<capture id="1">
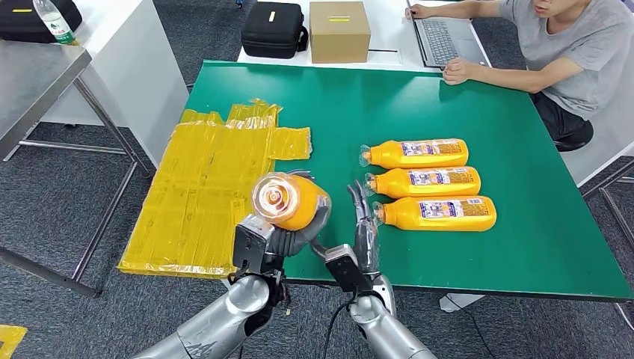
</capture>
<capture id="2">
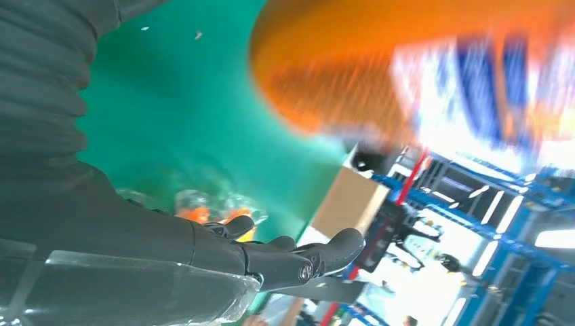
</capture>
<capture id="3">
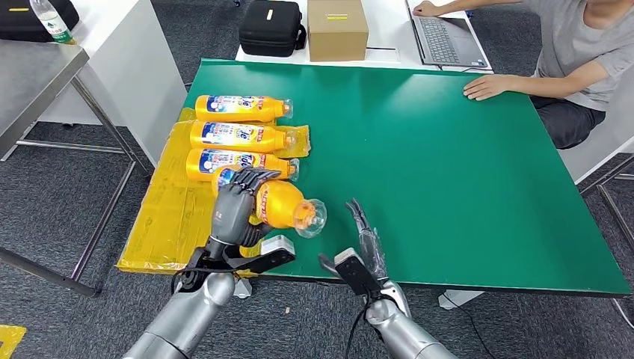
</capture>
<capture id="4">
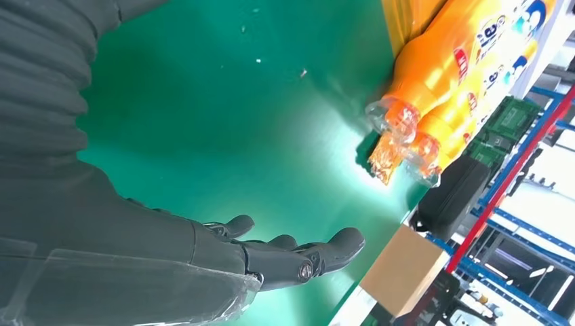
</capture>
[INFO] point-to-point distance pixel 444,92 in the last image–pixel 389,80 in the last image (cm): 6
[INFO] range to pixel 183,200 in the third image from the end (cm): 33
